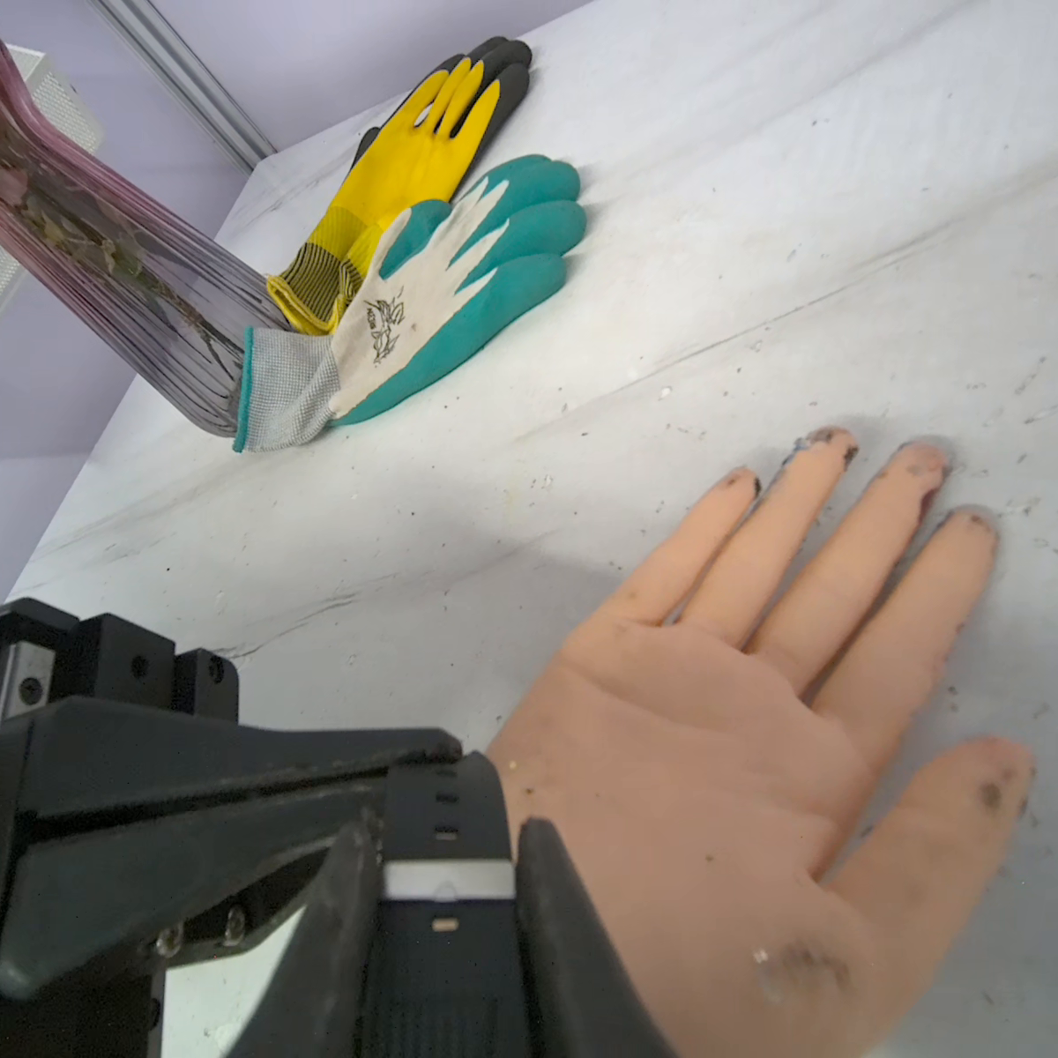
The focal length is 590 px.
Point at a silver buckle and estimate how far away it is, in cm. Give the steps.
Position in the image: (448, 882)
Endpoints: (383, 881), (514, 880)
Size in the image = sqrt((514 - 383)^2 + (881 - 880)^2) = 131 px
True size ≈ 1.8 cm
Distance from the camera = focal length * true size / size in the image = 590 * 1.8 / 131 = 8.1 cm
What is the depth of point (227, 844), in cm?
10.7
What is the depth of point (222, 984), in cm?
23.0
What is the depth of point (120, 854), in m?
0.105
